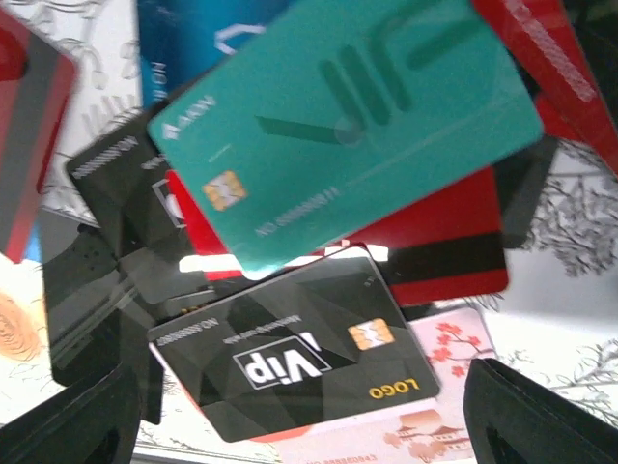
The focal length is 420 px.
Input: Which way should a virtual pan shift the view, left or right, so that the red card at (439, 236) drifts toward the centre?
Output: right
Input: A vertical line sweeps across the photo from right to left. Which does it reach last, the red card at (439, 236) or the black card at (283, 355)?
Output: the black card
